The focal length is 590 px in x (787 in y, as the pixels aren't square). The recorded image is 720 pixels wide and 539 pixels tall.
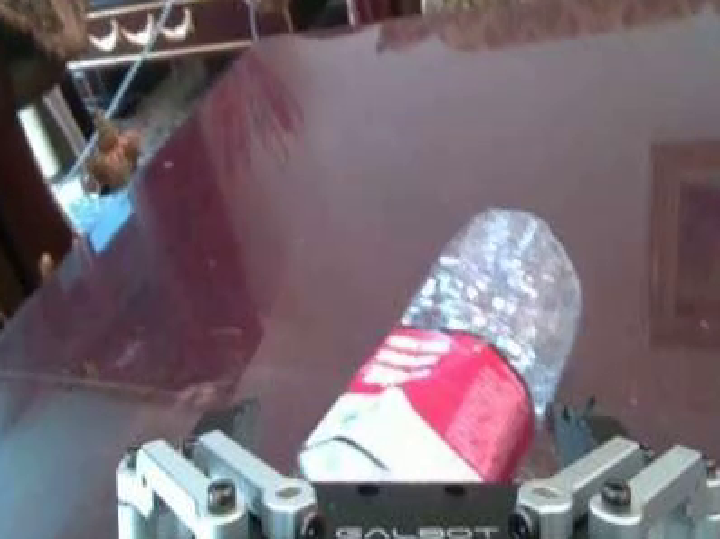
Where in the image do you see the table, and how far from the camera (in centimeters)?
[326, 141], 49.7 centimeters

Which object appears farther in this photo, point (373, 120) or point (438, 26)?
point (438, 26)

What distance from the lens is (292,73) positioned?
619 mm

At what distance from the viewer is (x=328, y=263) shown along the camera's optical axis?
38.6 cm

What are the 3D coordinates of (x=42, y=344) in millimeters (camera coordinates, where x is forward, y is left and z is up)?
(401, 215, -37)

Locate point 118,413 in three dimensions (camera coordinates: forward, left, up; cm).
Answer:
(34.1, 13.8, -6.1)

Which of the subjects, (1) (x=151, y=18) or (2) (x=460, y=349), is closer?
(2) (x=460, y=349)

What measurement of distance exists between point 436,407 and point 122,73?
154.0 centimetres

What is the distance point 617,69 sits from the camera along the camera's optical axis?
1.515ft

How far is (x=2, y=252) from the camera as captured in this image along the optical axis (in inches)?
33.58

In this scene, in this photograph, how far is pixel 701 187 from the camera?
345mm

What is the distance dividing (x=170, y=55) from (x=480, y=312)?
4.523 feet

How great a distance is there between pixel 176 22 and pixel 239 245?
1.121m

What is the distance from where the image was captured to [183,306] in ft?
1.285

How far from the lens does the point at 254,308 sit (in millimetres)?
374

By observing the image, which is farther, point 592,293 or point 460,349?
point 592,293

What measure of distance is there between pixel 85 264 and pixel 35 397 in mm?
111

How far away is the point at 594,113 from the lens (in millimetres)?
429

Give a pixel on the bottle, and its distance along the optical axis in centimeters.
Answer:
(462,368), 21.8 centimeters
